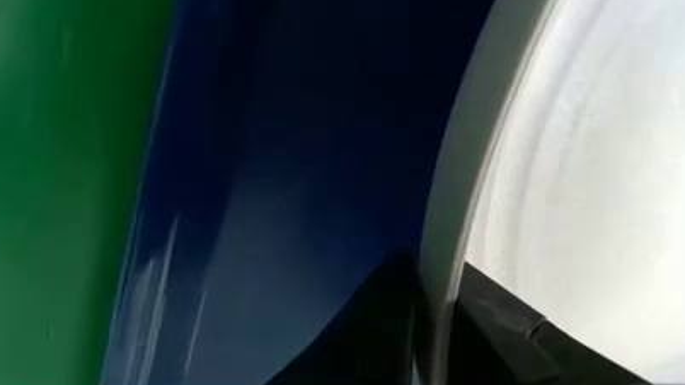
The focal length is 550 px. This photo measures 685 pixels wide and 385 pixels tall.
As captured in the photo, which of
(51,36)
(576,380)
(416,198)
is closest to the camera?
(576,380)

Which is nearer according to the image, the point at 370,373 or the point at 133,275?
the point at 370,373

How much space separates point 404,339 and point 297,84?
0.201ft

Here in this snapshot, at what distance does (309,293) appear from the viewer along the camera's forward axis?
0.430 ft

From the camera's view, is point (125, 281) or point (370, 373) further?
point (125, 281)

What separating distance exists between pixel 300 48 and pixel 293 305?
0.193 feet

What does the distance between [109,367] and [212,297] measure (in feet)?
0.08

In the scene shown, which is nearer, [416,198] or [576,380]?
[576,380]

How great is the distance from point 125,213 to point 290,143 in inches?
1.37

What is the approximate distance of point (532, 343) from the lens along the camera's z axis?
2.64 inches

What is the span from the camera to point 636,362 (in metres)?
0.16

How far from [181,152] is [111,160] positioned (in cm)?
1.2

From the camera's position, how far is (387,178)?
0.421ft

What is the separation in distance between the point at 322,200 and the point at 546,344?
66 millimetres

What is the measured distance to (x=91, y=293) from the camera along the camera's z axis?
0.11 metres

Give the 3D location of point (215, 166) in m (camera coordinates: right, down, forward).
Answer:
(-0.025, -0.005, 0.112)

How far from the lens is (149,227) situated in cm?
11.1

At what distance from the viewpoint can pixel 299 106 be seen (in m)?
0.11

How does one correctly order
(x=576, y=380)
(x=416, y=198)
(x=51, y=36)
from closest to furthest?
(x=576, y=380) < (x=51, y=36) < (x=416, y=198)

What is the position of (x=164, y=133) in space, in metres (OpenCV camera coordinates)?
(-0.033, -0.011, 0.106)

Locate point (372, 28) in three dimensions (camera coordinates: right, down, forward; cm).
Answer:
(0.6, -3.4, 11.4)

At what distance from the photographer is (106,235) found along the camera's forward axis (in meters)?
0.11

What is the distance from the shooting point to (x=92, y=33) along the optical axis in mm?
96
